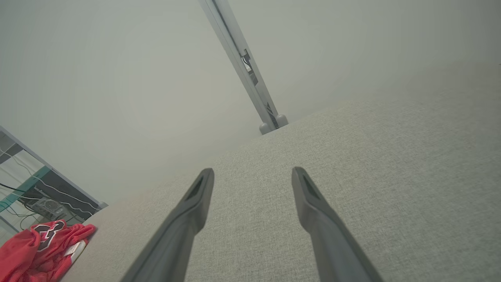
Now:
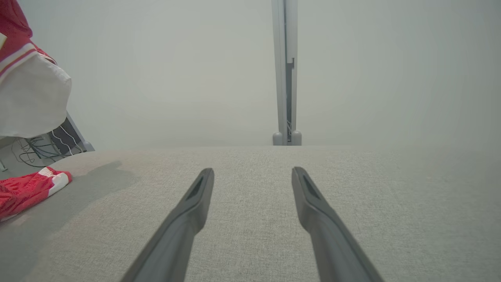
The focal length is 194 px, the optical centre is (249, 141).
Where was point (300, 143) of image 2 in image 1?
[285, 124]
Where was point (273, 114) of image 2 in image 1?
[251, 107]
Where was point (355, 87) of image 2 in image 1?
[316, 50]
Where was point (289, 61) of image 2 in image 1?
[243, 53]
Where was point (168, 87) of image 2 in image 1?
[148, 123]
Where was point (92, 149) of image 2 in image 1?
[106, 205]
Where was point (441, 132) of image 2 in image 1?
[418, 58]
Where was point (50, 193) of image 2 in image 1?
[72, 260]
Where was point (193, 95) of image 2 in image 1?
[172, 121]
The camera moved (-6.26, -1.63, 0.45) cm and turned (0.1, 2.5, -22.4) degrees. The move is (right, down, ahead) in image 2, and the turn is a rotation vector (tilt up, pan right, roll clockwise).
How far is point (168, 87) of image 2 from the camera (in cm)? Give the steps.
In image 1: (148, 123)
Lens distortion: small
With the camera's turn undone = (148, 123) rotated by (-0.1, -2.5, 22.4) degrees = (152, 83)
Shift in x = 152 - 168 = -16 px
Pixels from centre = 152 - 249 = -97 px
Depth = (focal length * move right - pixels from centre * move ahead) / shift = (194 * (-6.26) - (-97) * 0.45) / (-16) = (-1214.44 - (-43.65)) / (-16) = -1170.79 / (-16) = 73.2 cm
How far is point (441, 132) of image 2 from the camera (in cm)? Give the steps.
In image 1: (418, 58)
Lens distortion: too large to triangulate
Depth: about 66.2 cm
